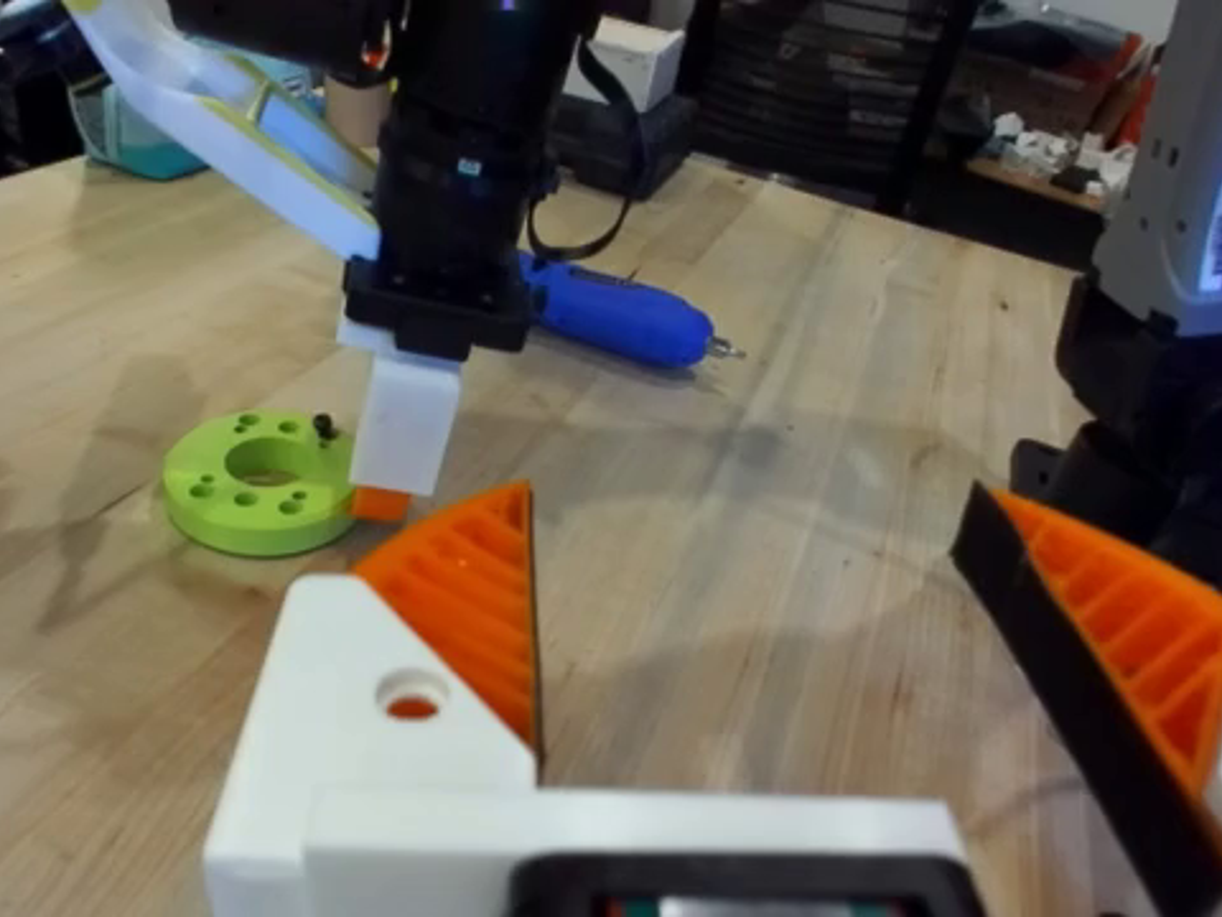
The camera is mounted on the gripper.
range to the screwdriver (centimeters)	57.1
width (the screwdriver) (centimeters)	4.4
